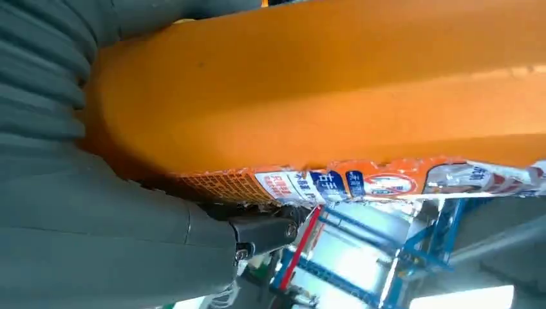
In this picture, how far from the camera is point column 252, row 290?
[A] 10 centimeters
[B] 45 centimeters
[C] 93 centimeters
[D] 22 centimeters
[C]
